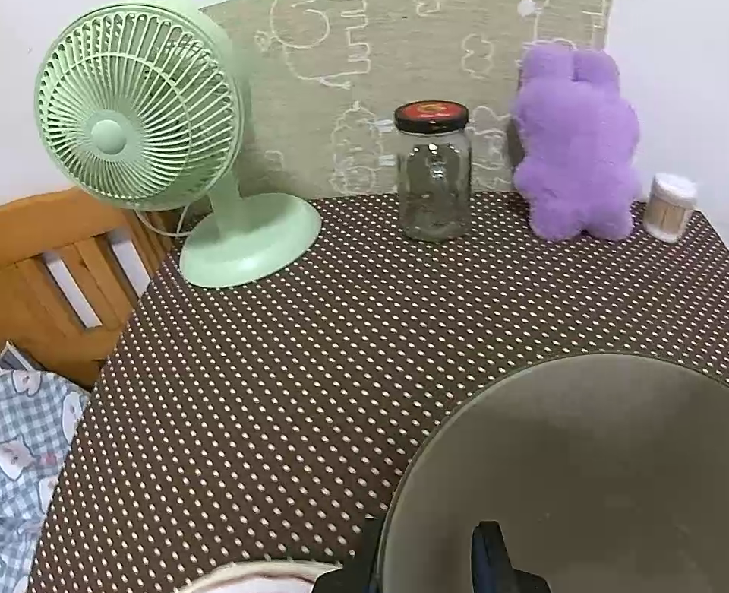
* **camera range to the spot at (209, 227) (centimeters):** 55
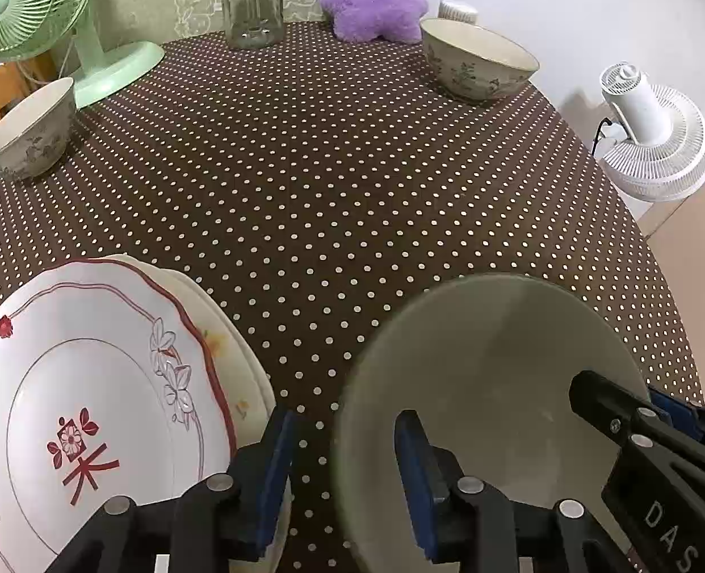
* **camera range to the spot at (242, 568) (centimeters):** 9
